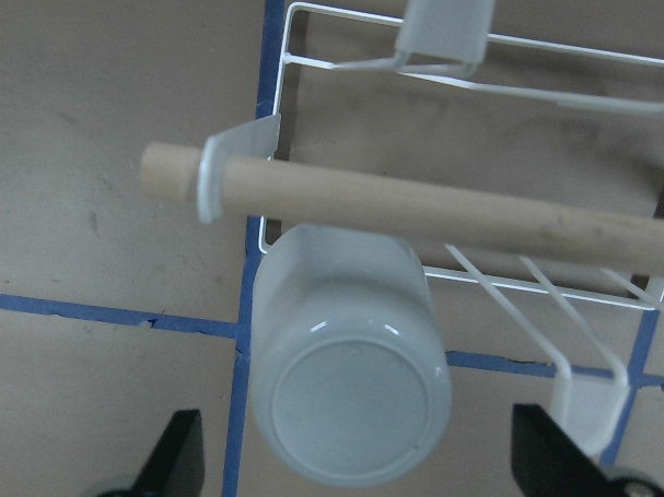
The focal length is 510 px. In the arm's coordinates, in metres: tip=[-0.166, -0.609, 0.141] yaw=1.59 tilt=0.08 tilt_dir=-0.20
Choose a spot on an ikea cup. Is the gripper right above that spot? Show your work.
Ikea cup: pixel (346, 392)
Going straight down, the gripper lands at: (354, 419)
Error right in the image: about -0.003 m
Error up in the image: about 0.019 m
Image right, in the arm's axes = (cos(yaw), sin(yaw)) = (cos(1.59), sin(1.59)) = (-0.019, 1.000)
Image up, in the arm's axes = (-sin(yaw), cos(yaw)) = (-1.000, -0.019)
Move = error right * image right + error up * image up = -0.003 * (-0.019, 1.000) + 0.019 * (-1.000, -0.019) = (-0.019, -0.003) m
Target = tip + move = (-0.166, -0.609) + (-0.019, -0.003) = (-0.185, -0.612) m
Length of the move = sqrt((-0.019)^2 + (-0.003)^2) = 0.019 m
Lined up (within 0.02 m)? 0.019 < 0.02, so yes
